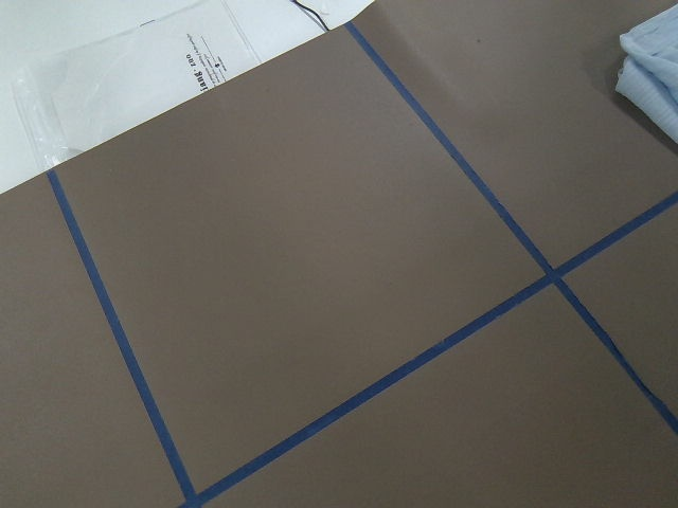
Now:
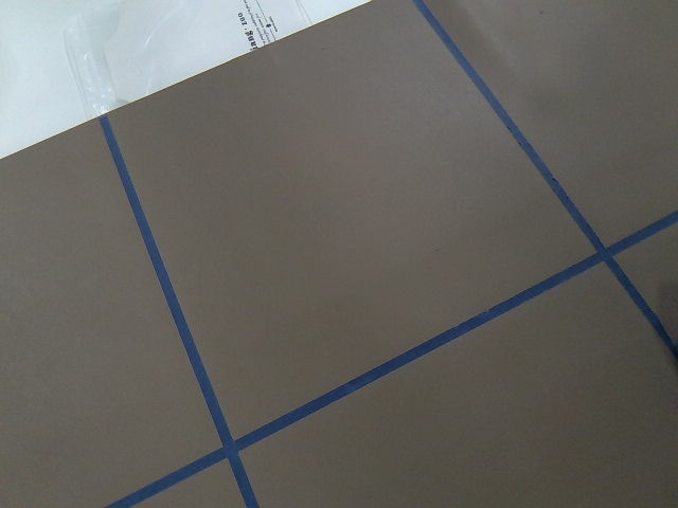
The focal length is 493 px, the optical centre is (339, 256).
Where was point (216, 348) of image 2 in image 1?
[174, 400]
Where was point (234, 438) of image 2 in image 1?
[197, 492]
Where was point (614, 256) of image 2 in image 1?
[563, 277]
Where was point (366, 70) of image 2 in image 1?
[311, 108]
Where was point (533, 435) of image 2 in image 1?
[495, 463]
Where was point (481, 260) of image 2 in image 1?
[434, 290]
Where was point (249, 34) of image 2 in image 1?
[198, 75]
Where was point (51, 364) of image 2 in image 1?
[6, 429]
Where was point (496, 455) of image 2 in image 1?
[460, 487]
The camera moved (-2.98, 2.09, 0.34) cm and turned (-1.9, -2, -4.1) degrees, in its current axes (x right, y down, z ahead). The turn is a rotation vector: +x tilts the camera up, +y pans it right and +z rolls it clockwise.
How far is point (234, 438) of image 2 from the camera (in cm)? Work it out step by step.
Same point in image 1: (197, 492)
Lens distortion: small
Without the rotation = (197, 492) rotated by (1.9, 2, 4.1) degrees = (202, 460)
Parallax in x = 202 - 234 = -32 px
Pixels from centre = 202 - 339 = -137 px
Depth = (focal length · move right - pixels from centre · move ahead) / parallax = (493 · (-2.98) - (-137) · 0.34) / (-32) = (-1469.14 - (-46.58)) / (-32) = -1422.56 / (-32) = 44.5 cm
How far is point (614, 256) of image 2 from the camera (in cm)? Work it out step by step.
Same point in image 1: (563, 277)
Lens distortion: small
Without the rotation = (563, 277) rotated by (1.9, 2, 4.1) degrees = (582, 278)
Parallax in x = 582 - 614 = -32 px
Pixels from centre = 582 - 339 = 243 px
Depth = (focal length · move right - pixels from centre · move ahead) / parallax = (493 · (-2.98) - 243 · 0.34) / (-32) = (-1469.14 - 82.62) / (-32) = -1551.76 / (-32) = 48.5 cm
